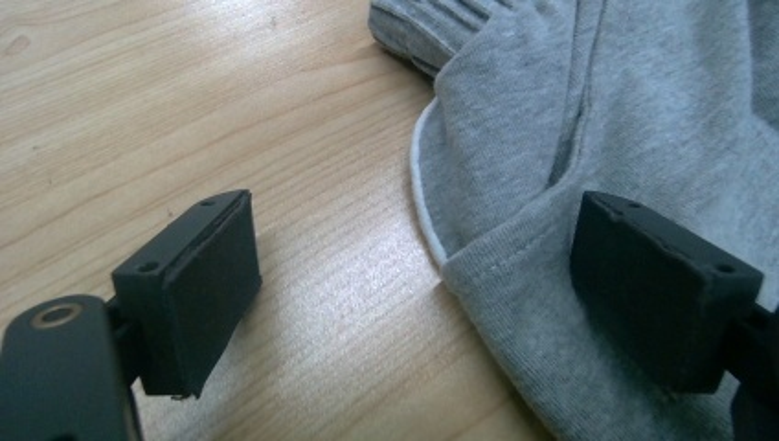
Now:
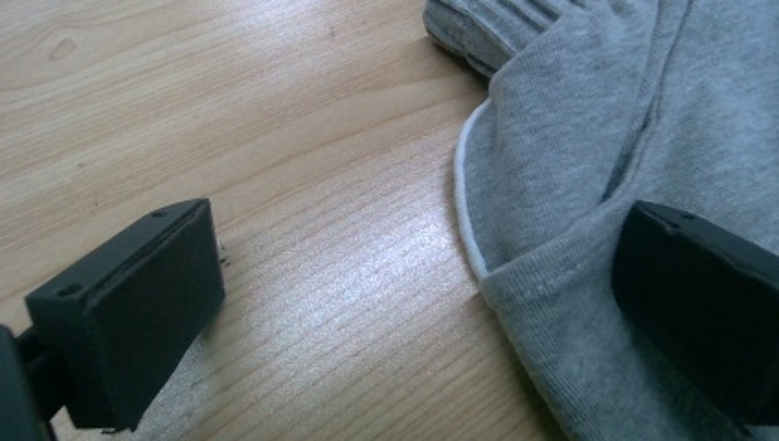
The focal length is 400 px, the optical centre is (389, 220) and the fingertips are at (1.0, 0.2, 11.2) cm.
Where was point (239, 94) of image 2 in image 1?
[186, 79]
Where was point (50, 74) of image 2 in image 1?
[5, 67]
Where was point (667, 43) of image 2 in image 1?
[589, 37]
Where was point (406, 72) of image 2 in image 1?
[342, 53]
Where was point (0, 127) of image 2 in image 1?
out of view
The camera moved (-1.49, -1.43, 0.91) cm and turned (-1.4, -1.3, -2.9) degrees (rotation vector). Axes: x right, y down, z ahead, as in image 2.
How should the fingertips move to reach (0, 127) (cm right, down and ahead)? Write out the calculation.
In image 1: out of view, so can't triangulate
Depth by eye ≈ 13.0 cm
Right of the camera = (x - centre x) · depth / focal length = (0 - 389) · 13.0 / 400 = -12.6 cm
Down from the camera = (y - centre y) · depth / focal length = (127 - 220) · 13.0 / 400 = -3.0 cm
Offset = (right, down, depth) - fingertips = (-12.6, -3.0, 13.0) - (1.0, 0.2, 11.2) = (-13.6, -3.2, 1.8) cm
Would the fingertips close on that exact spot? no
